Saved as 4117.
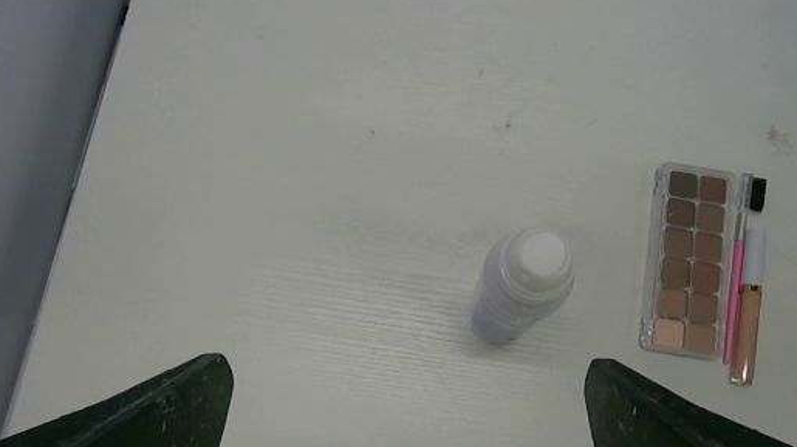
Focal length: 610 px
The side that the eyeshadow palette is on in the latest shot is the right.
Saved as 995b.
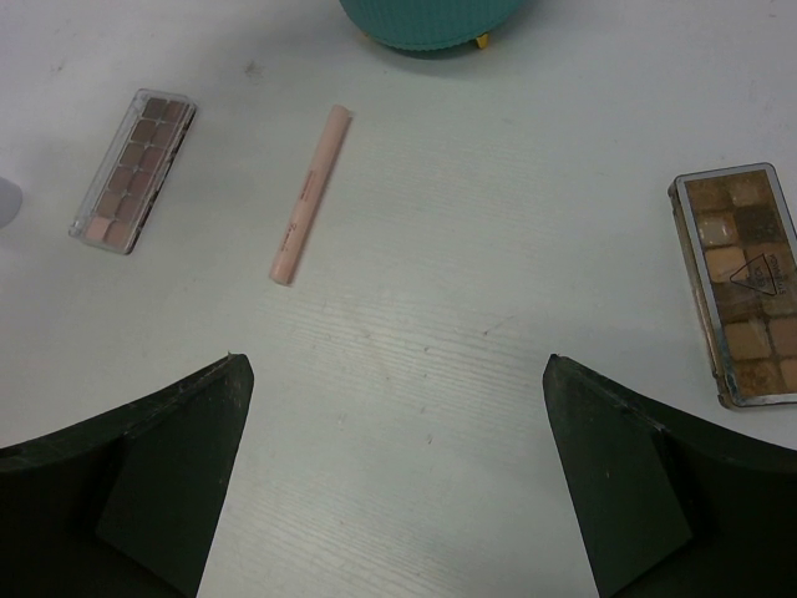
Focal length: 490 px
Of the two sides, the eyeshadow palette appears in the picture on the left.
